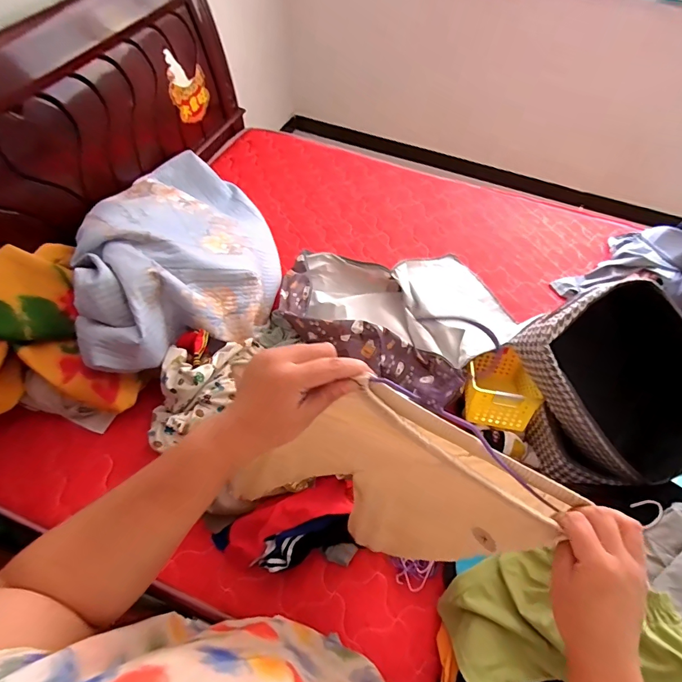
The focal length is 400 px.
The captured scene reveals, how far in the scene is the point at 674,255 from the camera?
1.26m

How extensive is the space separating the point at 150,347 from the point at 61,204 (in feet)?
1.84

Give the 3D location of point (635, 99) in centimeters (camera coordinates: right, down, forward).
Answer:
(155.0, -125.2, 213.2)

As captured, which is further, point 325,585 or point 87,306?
point 87,306

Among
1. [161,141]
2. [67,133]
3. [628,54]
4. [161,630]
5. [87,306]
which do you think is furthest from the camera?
[628,54]

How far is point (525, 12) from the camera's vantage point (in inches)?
81.28

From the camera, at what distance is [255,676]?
0.864 feet

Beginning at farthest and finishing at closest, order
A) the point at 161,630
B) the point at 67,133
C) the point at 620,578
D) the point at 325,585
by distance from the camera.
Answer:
the point at 67,133, the point at 325,585, the point at 161,630, the point at 620,578

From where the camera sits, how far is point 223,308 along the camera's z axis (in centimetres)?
120.3

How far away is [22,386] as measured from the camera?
43.26 inches

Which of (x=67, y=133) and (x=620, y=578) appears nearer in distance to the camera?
(x=620, y=578)

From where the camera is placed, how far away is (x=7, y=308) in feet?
3.31

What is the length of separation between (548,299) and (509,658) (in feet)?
3.54

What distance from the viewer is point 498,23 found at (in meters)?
2.14

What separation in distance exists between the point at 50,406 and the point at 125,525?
1014mm

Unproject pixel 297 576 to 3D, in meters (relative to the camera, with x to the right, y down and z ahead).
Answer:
(-0.102, 0.557, 0.893)

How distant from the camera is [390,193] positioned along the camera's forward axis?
5.483ft

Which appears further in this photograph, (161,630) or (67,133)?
(67,133)

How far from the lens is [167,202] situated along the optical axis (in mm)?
1247

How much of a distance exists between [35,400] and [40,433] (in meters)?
0.09

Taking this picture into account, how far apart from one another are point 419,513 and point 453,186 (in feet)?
4.83

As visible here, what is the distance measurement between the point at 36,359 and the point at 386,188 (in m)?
1.33

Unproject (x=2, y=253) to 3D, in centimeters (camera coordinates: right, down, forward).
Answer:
(-86.6, -21.7, 108.3)
